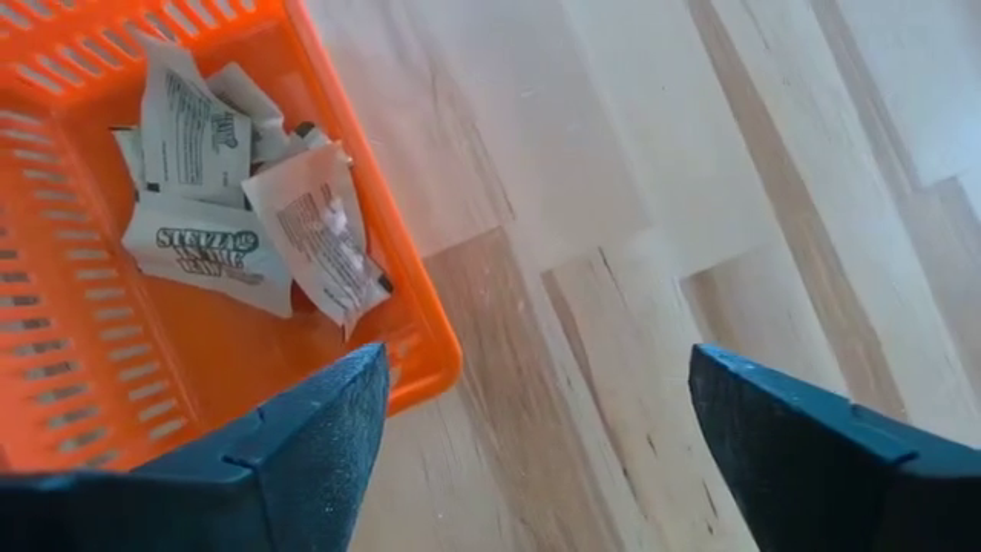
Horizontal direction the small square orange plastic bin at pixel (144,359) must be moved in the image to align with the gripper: right.
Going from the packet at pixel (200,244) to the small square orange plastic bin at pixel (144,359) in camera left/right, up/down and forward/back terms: 0.017 meters to the left, 0.038 meters down and 0.002 meters back.
